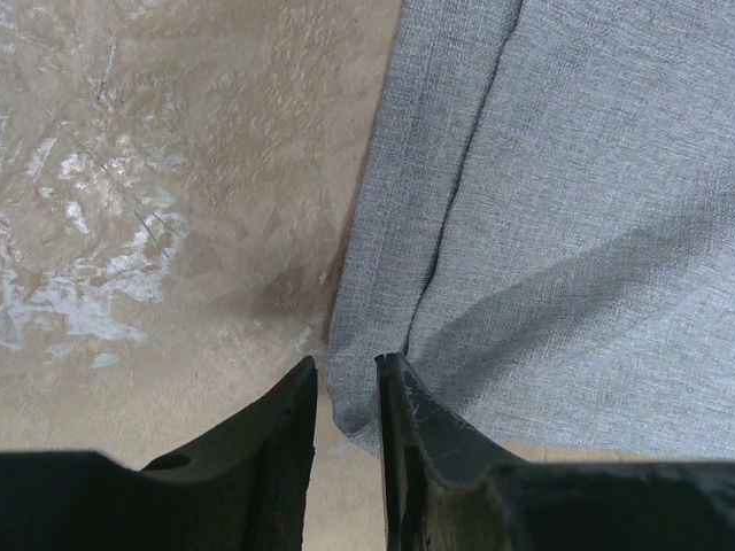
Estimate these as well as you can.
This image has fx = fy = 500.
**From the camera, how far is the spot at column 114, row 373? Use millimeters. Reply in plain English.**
Looking through the camera, the spot at column 114, row 373 is about 158 millimeters away.

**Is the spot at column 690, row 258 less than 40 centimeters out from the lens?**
Yes.

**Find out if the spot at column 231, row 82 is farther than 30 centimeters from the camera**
No.

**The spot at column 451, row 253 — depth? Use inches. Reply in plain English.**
The spot at column 451, row 253 sits 6.5 inches from the camera.

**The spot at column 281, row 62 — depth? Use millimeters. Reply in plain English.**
The spot at column 281, row 62 appears at a camera distance of 135 millimeters.

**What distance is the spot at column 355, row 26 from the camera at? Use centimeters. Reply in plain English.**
The camera sees the spot at column 355, row 26 at a depth of 13.5 centimeters.

